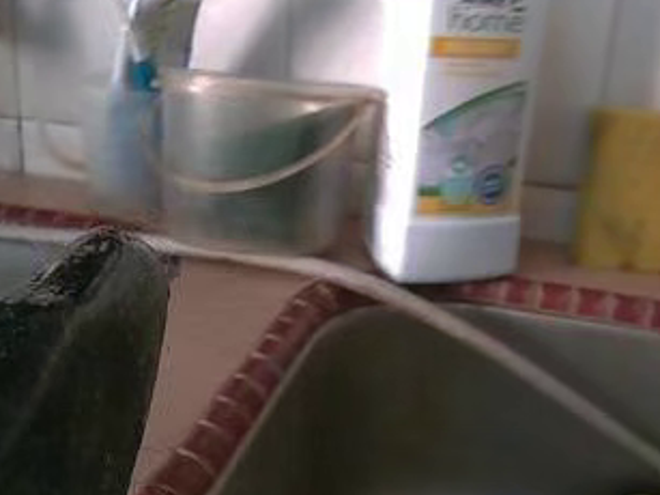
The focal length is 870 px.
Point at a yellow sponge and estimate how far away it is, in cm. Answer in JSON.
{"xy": [639, 201], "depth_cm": 47.9}
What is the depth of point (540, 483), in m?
0.48
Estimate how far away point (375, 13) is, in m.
0.51
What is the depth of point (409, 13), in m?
0.42
